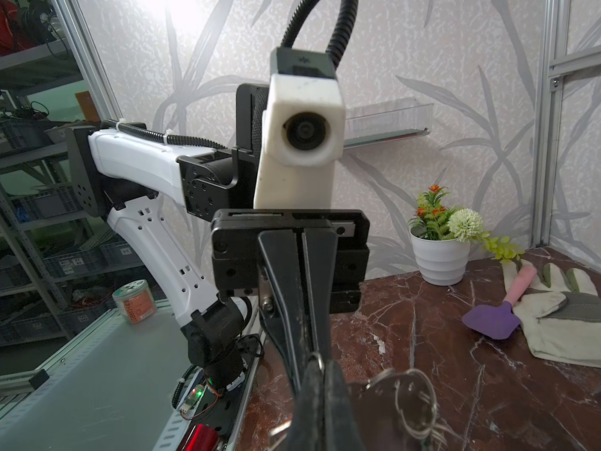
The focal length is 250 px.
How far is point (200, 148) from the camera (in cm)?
30.3
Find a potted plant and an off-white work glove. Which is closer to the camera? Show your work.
Potted plant: at (446, 229), depth ≈ 54.2 cm
Off-white work glove: at (573, 331), depth ≈ 40.6 cm
Depths: 40.6 < 54.2
Closer: off-white work glove
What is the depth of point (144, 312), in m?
0.715
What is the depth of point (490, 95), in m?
0.608
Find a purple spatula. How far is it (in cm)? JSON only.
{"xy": [493, 321], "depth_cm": 44.7}
